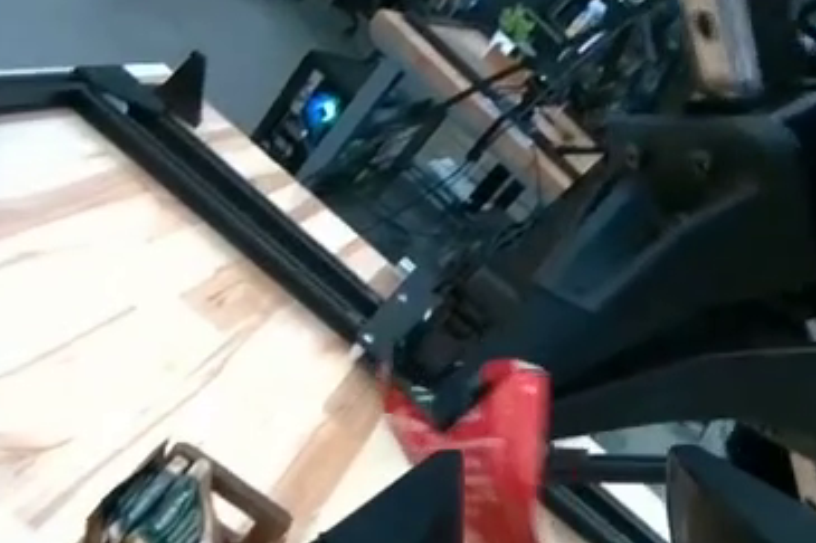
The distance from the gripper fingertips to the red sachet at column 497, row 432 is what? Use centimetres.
1.9 centimetres.
